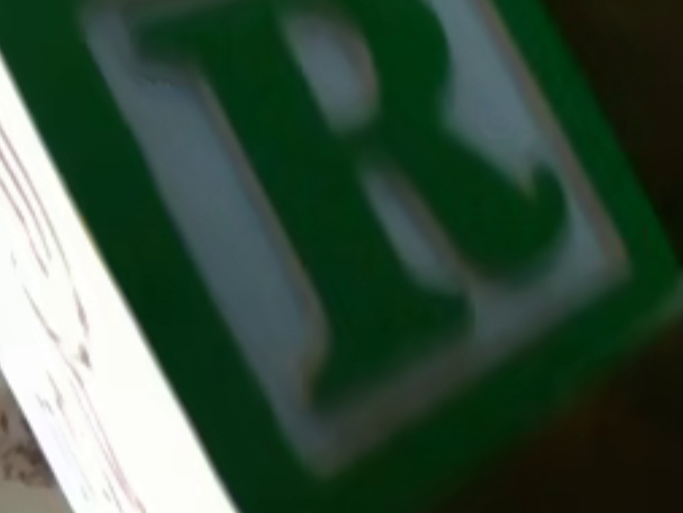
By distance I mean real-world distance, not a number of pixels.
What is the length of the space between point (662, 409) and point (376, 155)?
2.7 centimetres

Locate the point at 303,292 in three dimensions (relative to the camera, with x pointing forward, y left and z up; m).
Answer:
(0.046, 0.002, -0.002)

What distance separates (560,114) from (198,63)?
0.071ft

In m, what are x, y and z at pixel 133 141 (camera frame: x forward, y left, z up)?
(0.044, 0.011, 0.006)

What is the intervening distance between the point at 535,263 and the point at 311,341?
14 mm

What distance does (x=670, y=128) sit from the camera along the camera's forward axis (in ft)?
0.164

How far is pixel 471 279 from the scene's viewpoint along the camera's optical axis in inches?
1.96

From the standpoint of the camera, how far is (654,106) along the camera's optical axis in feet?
0.165

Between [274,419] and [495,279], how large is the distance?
1.5cm

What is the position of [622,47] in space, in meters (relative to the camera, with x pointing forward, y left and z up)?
(0.050, -0.016, 0.012)

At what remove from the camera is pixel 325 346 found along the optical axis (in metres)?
0.046

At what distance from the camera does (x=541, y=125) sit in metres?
0.052

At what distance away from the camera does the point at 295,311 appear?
0.150ft

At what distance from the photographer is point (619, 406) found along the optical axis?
0.062 m

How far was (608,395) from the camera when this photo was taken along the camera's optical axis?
0.062 m

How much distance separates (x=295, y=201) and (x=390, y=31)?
12mm

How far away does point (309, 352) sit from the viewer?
4.5 centimetres
